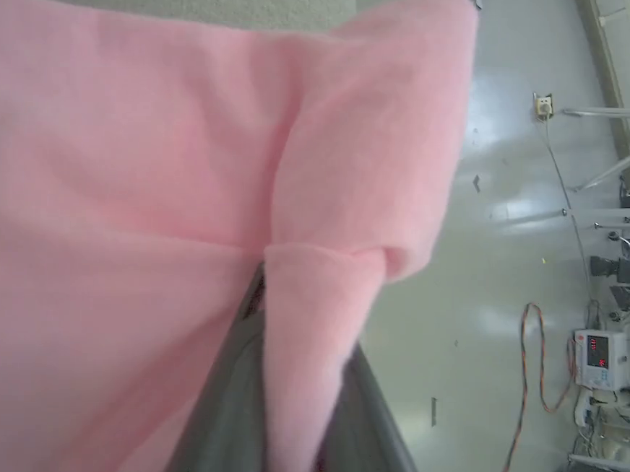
**Question:** the depth at the point at x=553, y=201?
**Answer:** Around 1.60 metres.

**Question:** the depth at the point at x=499, y=361?
**Answer:** Around 1.17 metres.

**Question:** the depth at the point at x=582, y=208?
**Answer:** Around 1.84 metres.

